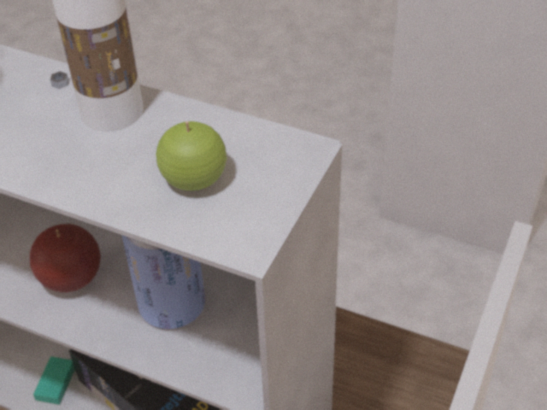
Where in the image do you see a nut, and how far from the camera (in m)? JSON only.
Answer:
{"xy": [59, 79], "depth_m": 0.868}

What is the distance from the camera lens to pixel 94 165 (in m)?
0.795

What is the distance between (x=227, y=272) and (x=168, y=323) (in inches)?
3.96

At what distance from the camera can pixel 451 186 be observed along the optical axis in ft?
7.739

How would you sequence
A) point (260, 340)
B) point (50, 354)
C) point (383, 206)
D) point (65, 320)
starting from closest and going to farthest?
point (260, 340), point (65, 320), point (50, 354), point (383, 206)

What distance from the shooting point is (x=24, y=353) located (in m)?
1.205

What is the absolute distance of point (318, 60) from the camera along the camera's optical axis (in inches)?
121.35

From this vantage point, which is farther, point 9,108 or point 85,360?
point 85,360

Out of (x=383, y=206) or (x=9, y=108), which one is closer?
(x=9, y=108)

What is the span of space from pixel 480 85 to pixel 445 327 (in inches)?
24.84

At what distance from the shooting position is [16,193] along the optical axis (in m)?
0.773

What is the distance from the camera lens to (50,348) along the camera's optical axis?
1.208m

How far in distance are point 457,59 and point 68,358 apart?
125.4 centimetres

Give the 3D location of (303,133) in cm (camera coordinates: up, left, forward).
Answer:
(6.6, -2.8, 81.7)

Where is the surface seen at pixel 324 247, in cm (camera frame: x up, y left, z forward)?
(-4.1, -4.9, 85.5)

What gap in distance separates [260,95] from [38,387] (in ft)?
6.325

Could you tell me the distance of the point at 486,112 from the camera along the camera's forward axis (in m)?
2.143

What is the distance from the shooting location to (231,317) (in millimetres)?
956
